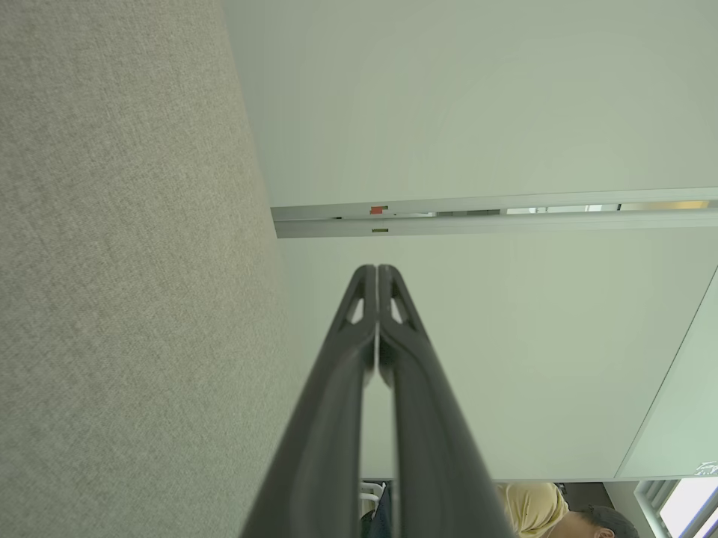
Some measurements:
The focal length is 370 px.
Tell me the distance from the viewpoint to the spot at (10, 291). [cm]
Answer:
Roughly 13.8 centimeters.
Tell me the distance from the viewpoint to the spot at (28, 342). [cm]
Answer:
Roughly 14.5 centimeters.
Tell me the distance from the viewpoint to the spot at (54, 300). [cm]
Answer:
Roughly 15.6 centimeters.
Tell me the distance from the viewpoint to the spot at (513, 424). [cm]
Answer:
Roughly 109.1 centimeters.
